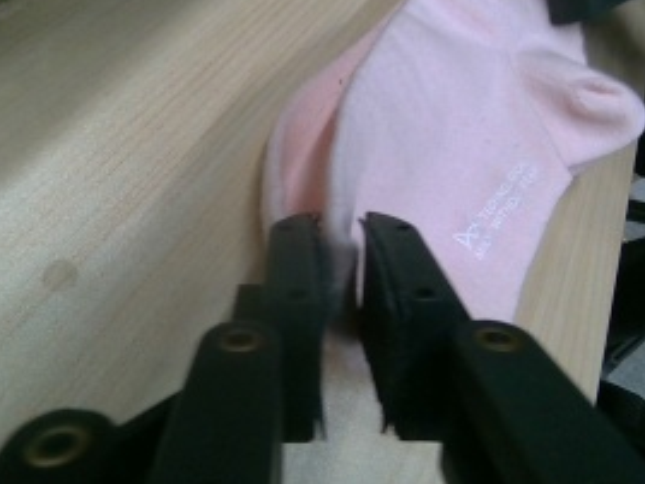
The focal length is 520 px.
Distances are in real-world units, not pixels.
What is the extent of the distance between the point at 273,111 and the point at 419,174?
4.4 centimetres

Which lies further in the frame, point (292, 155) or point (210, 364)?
point (292, 155)

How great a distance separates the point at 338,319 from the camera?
102 mm

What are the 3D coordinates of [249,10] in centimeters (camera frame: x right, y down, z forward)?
(-2.0, -6.4, 14.0)

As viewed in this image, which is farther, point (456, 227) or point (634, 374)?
point (634, 374)

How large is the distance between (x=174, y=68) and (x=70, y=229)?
4.8cm

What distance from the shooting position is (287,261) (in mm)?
87

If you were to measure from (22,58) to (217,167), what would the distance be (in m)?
0.047

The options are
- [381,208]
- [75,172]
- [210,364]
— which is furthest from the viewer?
[381,208]

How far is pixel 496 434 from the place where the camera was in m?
0.057

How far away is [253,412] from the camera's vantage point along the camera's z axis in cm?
5.6

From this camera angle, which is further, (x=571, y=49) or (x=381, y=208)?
(x=571, y=49)

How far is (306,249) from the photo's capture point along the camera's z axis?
9.0 cm

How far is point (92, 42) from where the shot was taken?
11.2cm

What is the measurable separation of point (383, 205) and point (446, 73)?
6.4 centimetres

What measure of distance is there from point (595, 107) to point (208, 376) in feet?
0.590

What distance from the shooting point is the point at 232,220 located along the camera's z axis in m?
0.119

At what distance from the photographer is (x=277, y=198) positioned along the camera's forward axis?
114 millimetres

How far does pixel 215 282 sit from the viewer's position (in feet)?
0.370

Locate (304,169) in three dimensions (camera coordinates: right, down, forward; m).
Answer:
(-0.004, -0.016, 0.116)

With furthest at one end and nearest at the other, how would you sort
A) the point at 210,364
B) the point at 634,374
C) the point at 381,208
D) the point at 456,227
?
the point at 634,374 → the point at 456,227 → the point at 381,208 → the point at 210,364

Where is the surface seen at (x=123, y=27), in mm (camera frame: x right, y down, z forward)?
(-47, -50, 117)

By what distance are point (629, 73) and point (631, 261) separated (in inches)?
7.15
